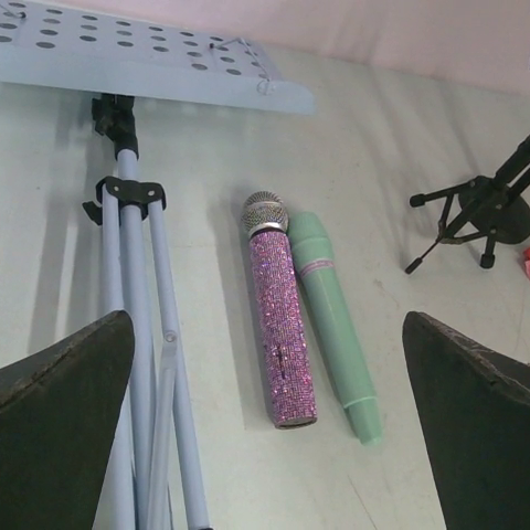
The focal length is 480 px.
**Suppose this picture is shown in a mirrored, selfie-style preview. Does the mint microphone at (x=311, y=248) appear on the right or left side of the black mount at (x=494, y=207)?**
right

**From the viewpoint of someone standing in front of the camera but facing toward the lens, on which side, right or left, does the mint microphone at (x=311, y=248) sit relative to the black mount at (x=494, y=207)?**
right

